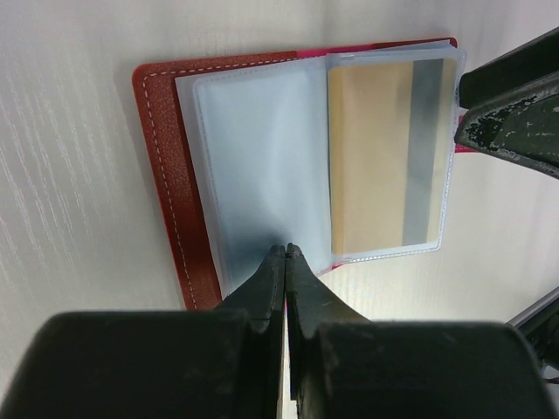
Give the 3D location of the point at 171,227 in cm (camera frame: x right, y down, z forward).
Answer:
(-4.2, 0.6, 12.6)

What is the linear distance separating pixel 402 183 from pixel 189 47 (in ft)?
0.36

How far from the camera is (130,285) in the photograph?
0.412 feet

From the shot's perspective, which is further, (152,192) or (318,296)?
(152,192)

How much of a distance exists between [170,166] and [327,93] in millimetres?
68

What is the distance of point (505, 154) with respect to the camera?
0.381ft

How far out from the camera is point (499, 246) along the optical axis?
280 mm

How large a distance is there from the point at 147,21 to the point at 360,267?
15.3cm

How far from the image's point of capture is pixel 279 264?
118 millimetres

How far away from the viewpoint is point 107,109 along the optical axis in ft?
0.34

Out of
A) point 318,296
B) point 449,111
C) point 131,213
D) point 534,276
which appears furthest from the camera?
point 534,276

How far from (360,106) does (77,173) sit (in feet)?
0.36

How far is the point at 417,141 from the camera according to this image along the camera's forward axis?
162 millimetres

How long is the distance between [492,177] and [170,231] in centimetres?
22.4

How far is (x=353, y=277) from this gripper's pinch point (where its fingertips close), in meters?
0.06

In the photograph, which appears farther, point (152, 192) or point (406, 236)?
point (406, 236)

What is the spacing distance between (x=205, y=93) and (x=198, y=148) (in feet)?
0.06

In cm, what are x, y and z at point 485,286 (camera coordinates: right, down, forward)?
(17.3, 6.6, 29.0)

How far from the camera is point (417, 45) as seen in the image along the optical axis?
0.16 meters

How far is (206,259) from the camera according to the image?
13.5cm

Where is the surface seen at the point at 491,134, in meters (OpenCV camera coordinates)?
(0.070, -0.026, 0.115)

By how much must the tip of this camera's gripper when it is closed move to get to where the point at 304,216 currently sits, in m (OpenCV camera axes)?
(0.008, -0.016, 0.001)

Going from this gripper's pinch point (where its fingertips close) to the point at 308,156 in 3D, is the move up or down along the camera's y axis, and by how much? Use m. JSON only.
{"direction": "up", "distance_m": 0.041}

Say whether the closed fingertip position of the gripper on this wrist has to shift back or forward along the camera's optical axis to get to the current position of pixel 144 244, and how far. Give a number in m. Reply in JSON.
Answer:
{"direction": "back", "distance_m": 0.025}

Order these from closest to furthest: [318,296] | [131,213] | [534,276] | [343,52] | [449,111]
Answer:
[318,296] < [131,213] < [343,52] < [449,111] < [534,276]

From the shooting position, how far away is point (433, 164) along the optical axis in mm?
171

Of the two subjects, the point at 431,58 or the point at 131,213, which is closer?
the point at 131,213
